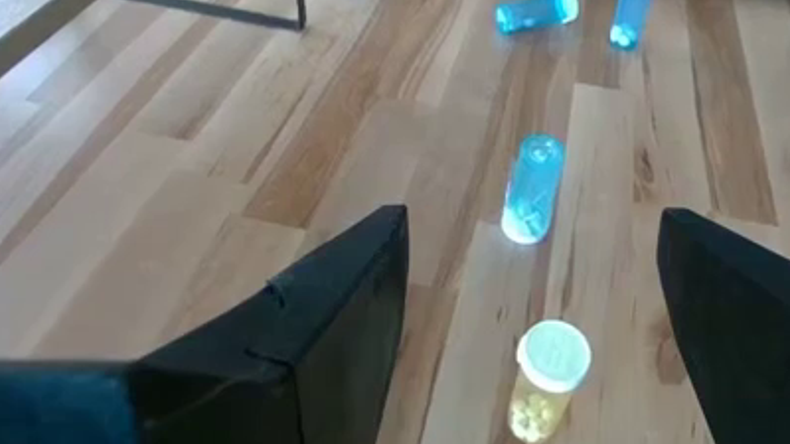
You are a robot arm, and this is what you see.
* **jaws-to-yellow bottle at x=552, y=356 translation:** Right by 1.3 centimeters; down by 10.7 centimeters; forward by 9.9 centimeters
